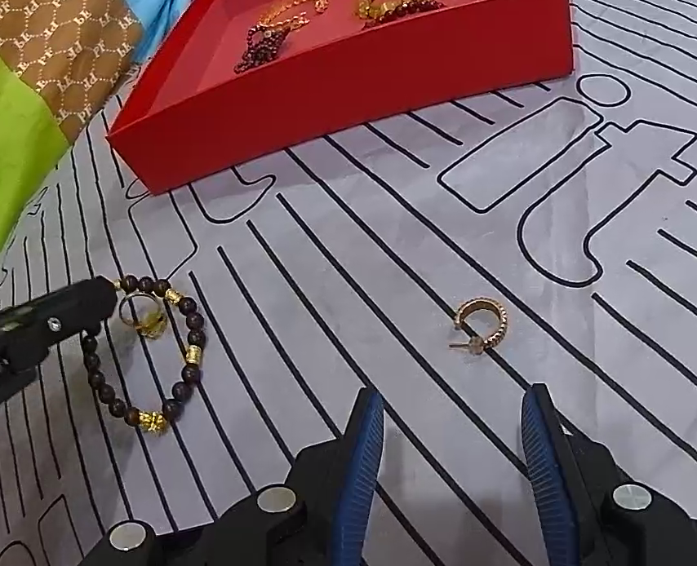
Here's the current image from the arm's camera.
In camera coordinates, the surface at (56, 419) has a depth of 22 cm.
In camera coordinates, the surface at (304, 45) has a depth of 32 cm.
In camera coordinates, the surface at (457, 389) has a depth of 15 cm.
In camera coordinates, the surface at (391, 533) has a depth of 14 cm.
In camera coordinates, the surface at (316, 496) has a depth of 8 cm.
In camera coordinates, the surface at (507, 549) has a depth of 12 cm.
